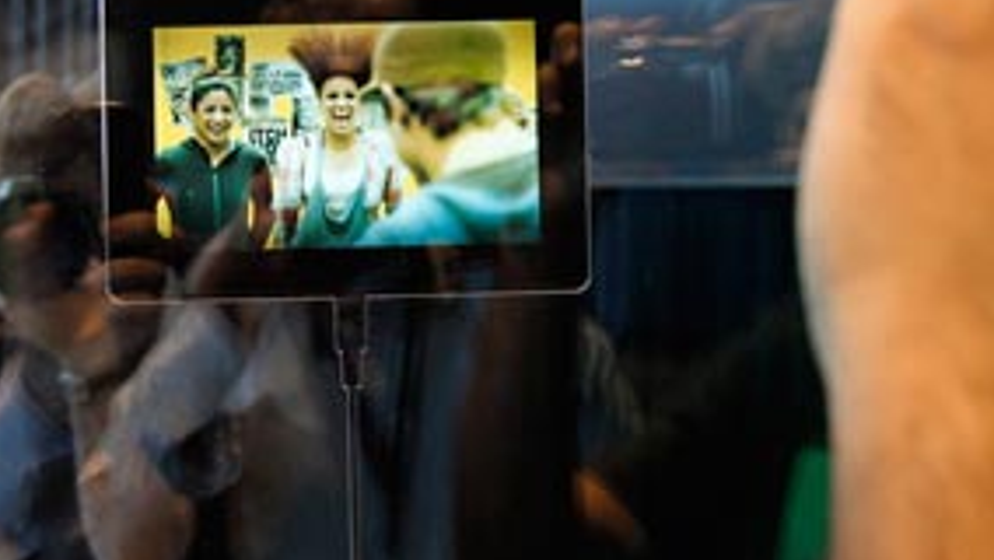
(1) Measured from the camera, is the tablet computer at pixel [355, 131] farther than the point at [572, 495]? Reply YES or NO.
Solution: NO
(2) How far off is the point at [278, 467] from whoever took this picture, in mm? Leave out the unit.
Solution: 1002
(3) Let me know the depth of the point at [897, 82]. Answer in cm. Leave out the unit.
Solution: 44.9
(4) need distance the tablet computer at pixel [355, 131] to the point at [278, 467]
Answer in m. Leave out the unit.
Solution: 0.265
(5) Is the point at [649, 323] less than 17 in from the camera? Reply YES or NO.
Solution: NO
